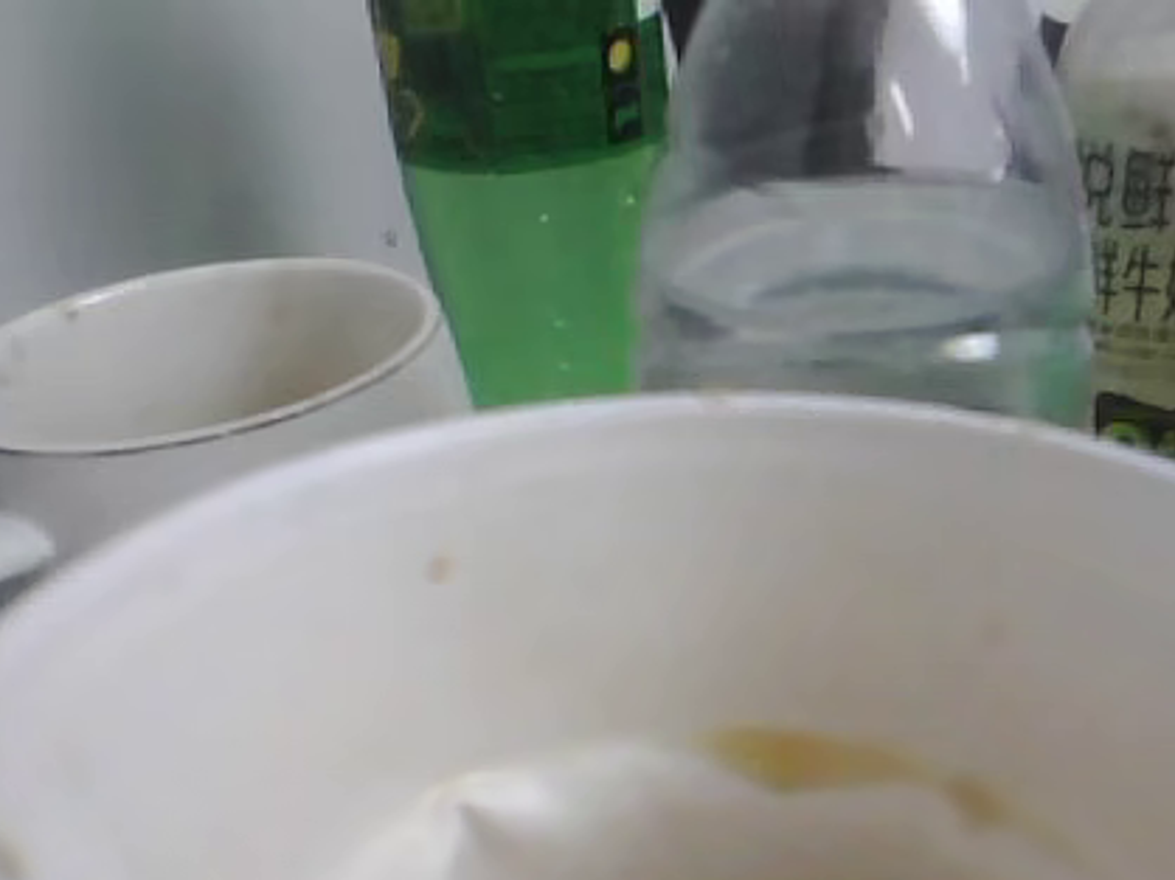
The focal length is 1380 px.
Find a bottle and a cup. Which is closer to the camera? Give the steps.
Bottle: at (864, 226), depth ~ 15.5 cm
Cup: at (119, 400), depth ~ 25.8 cm
Comparison: 15.5 < 25.8
Closer: bottle
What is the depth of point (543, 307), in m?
0.298
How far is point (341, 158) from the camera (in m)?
0.386
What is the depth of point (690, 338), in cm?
16.5
